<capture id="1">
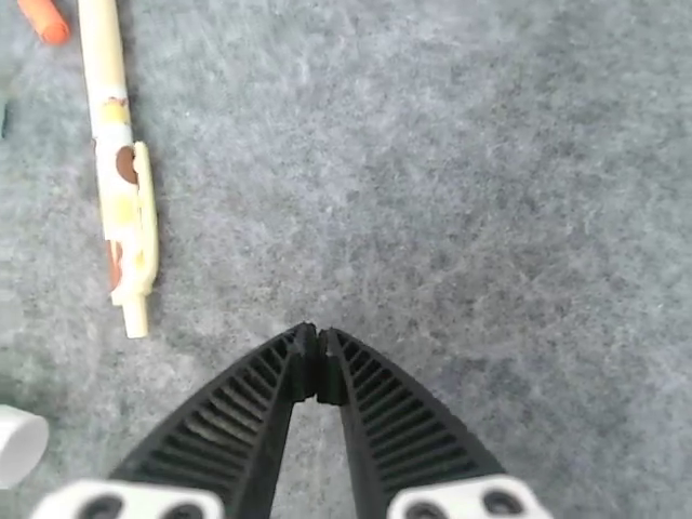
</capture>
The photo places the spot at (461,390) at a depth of 134 mm.
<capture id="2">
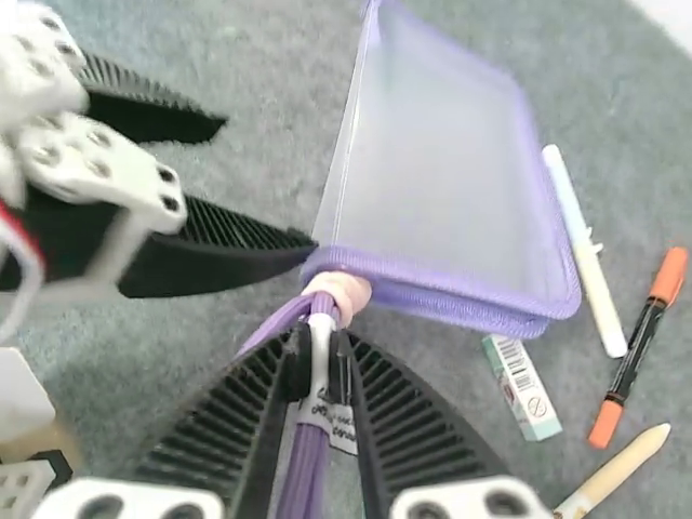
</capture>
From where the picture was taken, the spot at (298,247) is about 165 mm away.
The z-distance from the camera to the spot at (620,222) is 324 mm.
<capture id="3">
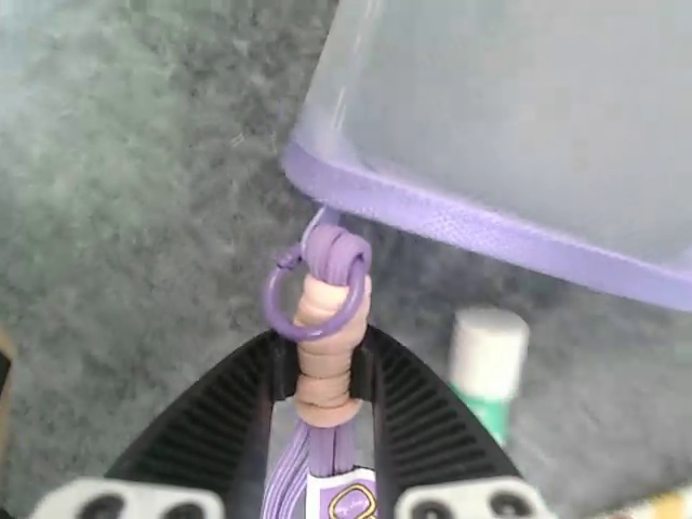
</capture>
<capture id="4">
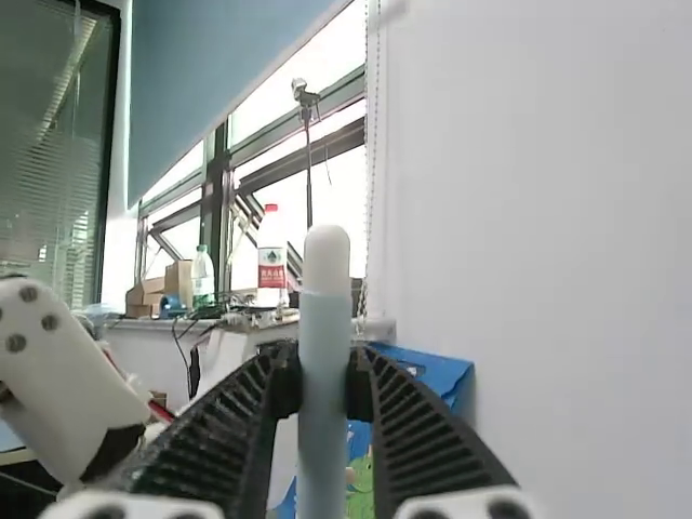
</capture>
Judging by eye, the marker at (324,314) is 121 mm from the camera.
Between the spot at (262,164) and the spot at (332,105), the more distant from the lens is the spot at (262,164).
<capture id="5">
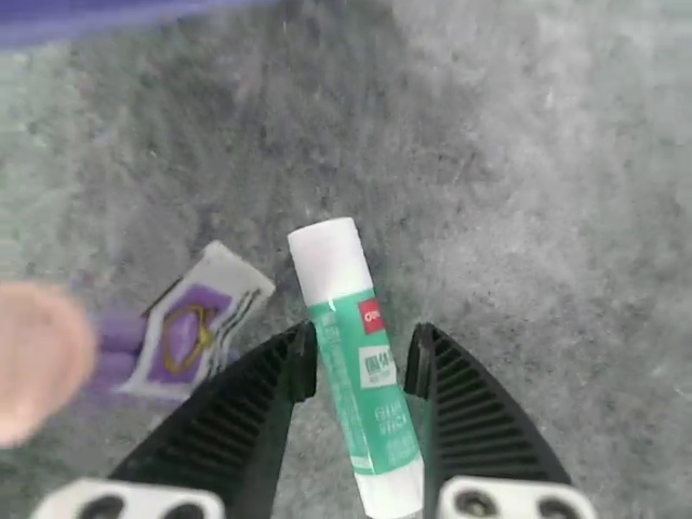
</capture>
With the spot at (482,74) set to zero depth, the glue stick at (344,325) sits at -20 mm.
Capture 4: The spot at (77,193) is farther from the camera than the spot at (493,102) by 2025 mm.
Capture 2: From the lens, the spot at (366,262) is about 188 mm away.
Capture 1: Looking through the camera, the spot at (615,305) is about 135 mm away.
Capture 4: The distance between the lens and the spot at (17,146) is 2502 mm.
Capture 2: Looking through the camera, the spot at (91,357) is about 256 mm away.
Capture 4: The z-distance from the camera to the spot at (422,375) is 621 mm.
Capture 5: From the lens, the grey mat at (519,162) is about 149 mm away.
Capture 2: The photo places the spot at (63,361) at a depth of 253 mm.
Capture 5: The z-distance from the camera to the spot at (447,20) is 153 mm.
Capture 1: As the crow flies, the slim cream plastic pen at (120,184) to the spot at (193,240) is 26 mm.
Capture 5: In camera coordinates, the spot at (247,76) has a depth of 154 mm.
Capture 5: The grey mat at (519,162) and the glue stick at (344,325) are 73 mm apart.
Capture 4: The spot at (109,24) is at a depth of 2787 mm.
